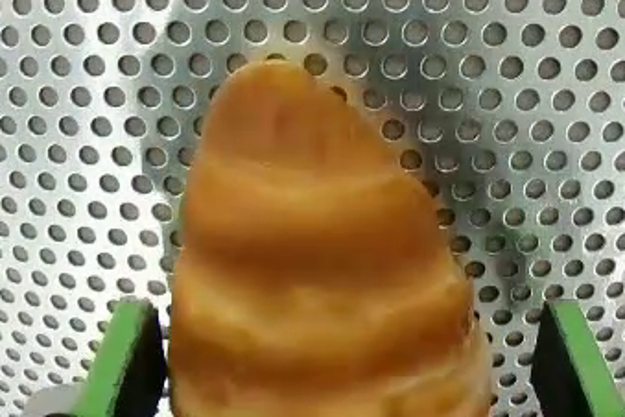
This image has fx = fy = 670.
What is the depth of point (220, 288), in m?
0.115
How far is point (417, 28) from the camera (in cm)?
13.4
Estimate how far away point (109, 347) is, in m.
0.112
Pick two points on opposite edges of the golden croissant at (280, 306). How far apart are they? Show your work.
Actual size ≈ 5.8 cm
Edge pixels: (172, 306), (472, 306)
Apparent size = 472 − 172 = 300 px
